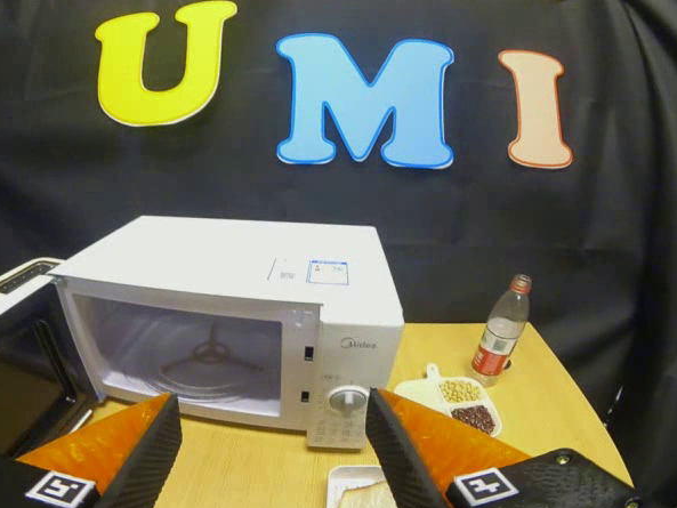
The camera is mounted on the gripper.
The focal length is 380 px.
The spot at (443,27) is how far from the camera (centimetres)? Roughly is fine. 61
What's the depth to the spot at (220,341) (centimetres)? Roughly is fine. 59
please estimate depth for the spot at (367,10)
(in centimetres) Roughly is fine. 59
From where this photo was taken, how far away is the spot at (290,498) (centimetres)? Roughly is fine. 35
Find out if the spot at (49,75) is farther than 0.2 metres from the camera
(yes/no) yes
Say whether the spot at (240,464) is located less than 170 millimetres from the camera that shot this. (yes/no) no
